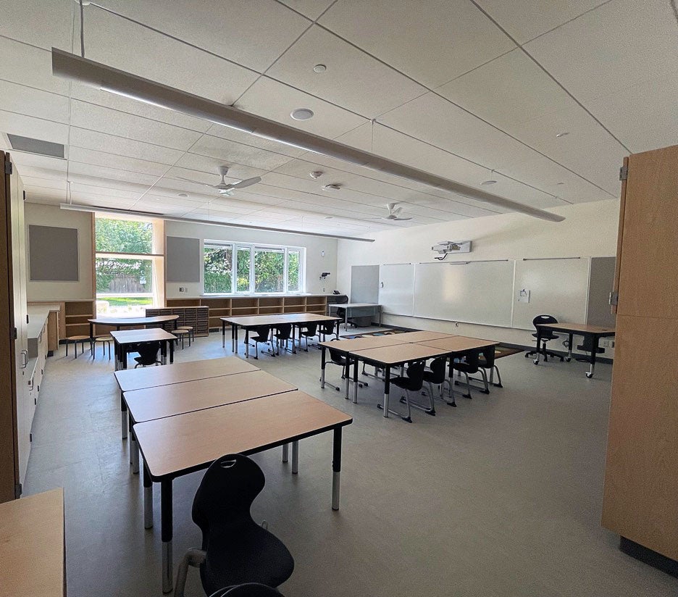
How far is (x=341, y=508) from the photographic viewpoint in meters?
2.38

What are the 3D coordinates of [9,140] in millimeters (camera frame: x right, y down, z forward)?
(-3937, -1889, 4016)

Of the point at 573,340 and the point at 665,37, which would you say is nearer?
the point at 665,37

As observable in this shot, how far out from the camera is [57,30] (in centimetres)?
219

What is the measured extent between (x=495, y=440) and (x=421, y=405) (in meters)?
1.08

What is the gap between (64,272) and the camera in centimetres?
774

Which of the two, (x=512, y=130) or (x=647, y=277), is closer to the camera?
(x=647, y=277)

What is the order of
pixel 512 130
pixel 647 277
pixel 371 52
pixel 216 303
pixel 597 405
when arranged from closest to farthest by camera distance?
1. pixel 647 277
2. pixel 371 52
3. pixel 512 130
4. pixel 597 405
5. pixel 216 303

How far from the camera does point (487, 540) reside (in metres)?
2.13

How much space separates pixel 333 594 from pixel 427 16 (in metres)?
3.28

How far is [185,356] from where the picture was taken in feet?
22.0

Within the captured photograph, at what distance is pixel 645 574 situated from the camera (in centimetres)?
190

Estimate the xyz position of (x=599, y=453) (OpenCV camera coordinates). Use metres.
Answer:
(2.50, 1.49, 3.23)

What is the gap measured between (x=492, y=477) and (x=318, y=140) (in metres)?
3.21

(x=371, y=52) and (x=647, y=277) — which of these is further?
(x=371, y=52)

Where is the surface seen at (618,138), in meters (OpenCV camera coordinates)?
(3.01, -1.73, 3.62)

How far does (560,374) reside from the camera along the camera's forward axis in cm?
595

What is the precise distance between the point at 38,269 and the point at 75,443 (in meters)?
6.30

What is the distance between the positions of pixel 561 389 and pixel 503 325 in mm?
3234

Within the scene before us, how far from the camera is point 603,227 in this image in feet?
21.6

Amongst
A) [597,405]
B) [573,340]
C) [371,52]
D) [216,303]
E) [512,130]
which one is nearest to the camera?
[371,52]

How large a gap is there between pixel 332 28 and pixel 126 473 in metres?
3.63

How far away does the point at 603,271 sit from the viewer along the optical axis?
6641mm
